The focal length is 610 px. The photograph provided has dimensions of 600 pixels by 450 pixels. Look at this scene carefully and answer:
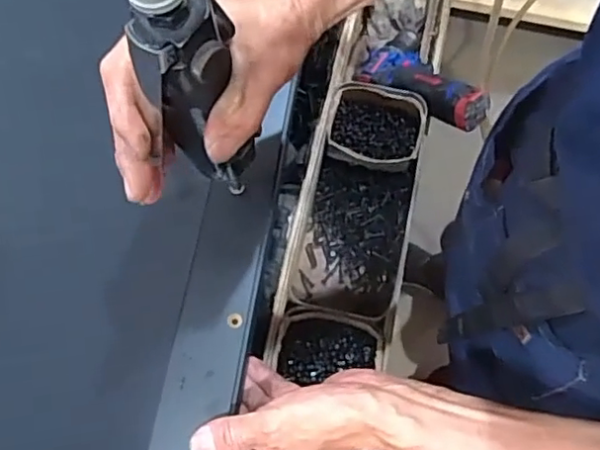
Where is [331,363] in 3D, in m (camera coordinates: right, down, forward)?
(0.037, 0.165, 0.736)

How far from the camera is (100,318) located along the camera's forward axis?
1.805ft

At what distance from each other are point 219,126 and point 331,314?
0.46m

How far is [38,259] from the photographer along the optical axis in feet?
1.80

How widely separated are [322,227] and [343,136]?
130 millimetres

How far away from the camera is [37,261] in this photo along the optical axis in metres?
0.55

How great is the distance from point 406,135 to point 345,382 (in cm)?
49.2

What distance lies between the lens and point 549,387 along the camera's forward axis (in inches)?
19.68

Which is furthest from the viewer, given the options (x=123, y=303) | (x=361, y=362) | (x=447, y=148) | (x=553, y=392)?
(x=447, y=148)

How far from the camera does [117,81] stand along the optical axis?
12.04 inches

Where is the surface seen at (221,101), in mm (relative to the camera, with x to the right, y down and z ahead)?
(-40, -63, 307)

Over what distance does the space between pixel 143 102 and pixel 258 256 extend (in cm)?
20.6

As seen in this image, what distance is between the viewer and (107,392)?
0.52 metres

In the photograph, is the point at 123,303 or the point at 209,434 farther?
the point at 123,303

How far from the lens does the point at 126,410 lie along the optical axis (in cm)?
51.8

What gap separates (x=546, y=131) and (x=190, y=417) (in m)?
0.33

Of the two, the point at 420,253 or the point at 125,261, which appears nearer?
the point at 125,261

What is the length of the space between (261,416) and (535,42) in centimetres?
149.4

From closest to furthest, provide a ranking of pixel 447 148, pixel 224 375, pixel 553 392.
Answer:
1. pixel 224 375
2. pixel 553 392
3. pixel 447 148

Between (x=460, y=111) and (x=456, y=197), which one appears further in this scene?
(x=456, y=197)

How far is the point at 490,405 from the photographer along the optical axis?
401mm

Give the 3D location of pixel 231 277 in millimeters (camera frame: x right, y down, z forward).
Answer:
(-54, 41, 481)

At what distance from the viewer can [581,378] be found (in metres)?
0.45
